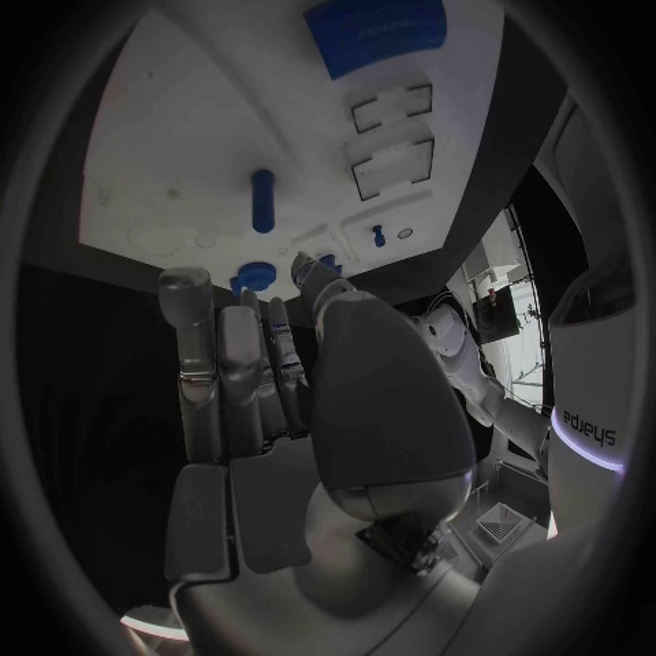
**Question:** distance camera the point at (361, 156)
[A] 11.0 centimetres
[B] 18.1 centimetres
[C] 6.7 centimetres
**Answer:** [A]

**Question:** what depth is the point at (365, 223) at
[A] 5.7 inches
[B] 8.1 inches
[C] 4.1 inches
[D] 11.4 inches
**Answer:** [B]

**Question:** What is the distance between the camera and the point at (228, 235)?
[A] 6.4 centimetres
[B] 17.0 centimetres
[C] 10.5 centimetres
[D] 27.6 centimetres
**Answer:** [B]

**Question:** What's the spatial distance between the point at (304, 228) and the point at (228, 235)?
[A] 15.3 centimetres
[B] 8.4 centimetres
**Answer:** [B]

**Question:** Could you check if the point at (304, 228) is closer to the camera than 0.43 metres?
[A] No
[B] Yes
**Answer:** [B]

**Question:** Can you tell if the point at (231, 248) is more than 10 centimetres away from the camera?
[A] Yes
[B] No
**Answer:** [A]

